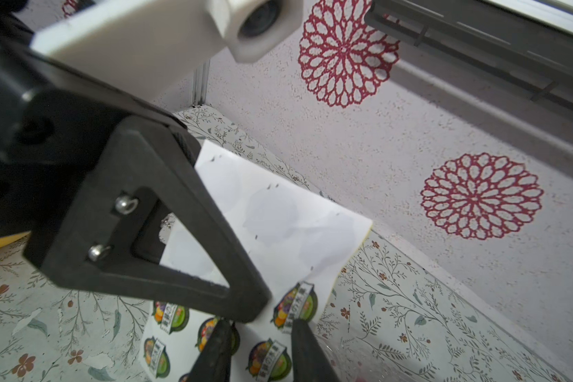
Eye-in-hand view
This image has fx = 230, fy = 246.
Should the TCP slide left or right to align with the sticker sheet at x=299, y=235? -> Right.
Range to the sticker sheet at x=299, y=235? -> 9.1 cm.
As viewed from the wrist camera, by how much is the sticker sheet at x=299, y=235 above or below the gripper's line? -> 3.6 cm up.
